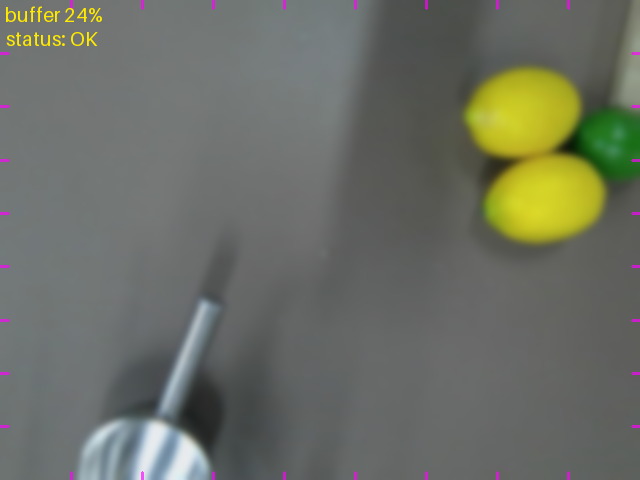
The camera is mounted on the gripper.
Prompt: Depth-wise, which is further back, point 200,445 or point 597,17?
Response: Point 597,17

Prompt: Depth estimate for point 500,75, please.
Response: 34.0 cm

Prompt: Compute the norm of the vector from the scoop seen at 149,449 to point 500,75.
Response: 38.6 cm

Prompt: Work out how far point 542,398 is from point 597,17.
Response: 32.7 cm

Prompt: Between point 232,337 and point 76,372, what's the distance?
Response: 12.6 cm

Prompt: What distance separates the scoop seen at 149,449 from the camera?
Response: 35.4 cm

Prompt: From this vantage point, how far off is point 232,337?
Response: 37.6 cm

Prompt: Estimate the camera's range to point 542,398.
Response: 39.8 cm

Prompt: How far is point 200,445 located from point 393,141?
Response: 27.7 cm

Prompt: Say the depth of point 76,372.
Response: 36.8 cm

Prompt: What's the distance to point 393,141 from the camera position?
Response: 37.9 cm

